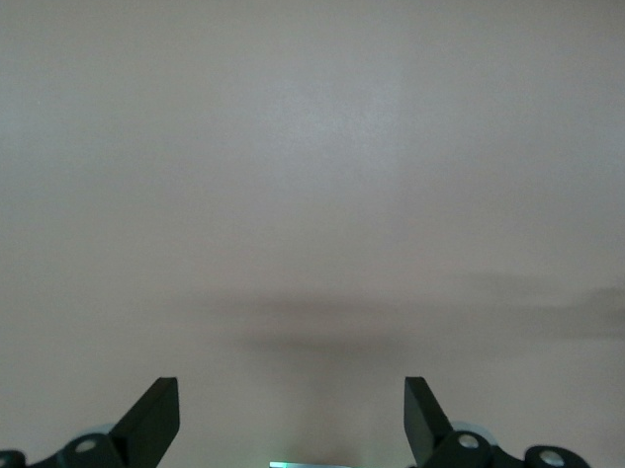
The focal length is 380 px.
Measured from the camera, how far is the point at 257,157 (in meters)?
0.593

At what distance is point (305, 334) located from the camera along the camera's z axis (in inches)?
24.58

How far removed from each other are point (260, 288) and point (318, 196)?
0.175m

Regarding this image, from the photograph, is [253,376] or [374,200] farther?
[253,376]

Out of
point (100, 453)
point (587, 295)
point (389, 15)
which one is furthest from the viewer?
point (587, 295)

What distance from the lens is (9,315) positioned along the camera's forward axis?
644 millimetres

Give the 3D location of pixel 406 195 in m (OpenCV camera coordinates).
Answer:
(0.146, -0.059, 0.590)

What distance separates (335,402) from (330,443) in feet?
0.254

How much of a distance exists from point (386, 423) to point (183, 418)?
0.346 m

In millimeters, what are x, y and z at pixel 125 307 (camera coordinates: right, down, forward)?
(-310, 122, 632)

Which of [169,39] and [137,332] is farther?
[137,332]

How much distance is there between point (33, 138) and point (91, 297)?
0.881 ft

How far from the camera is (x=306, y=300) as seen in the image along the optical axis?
617 mm

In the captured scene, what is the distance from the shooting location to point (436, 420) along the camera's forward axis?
116mm

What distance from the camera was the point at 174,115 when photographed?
0.591 m

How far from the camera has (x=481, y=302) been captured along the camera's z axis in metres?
0.605

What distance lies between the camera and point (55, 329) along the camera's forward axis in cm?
64.3

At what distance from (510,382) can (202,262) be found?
0.540 m

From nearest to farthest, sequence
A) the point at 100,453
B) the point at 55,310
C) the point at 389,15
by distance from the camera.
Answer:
1. the point at 100,453
2. the point at 389,15
3. the point at 55,310

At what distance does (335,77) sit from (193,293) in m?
0.406

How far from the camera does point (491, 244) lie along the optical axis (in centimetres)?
59.2

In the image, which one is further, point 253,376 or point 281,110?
point 253,376

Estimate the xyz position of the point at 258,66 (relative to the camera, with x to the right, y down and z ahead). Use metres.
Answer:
(-0.081, -0.251, 0.577)
